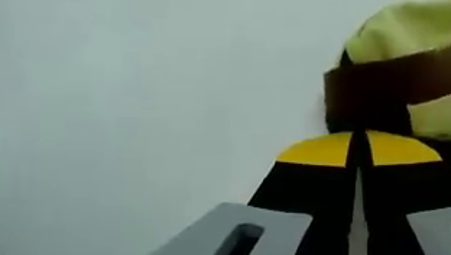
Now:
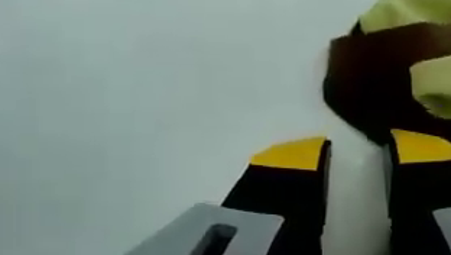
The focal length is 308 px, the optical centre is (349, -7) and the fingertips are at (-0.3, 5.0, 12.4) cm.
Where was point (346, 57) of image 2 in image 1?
[341, 93]
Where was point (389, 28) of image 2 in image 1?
[381, 60]
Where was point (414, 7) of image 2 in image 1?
[404, 25]
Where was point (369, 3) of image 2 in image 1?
[358, 25]
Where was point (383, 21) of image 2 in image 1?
[374, 50]
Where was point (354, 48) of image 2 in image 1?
[347, 81]
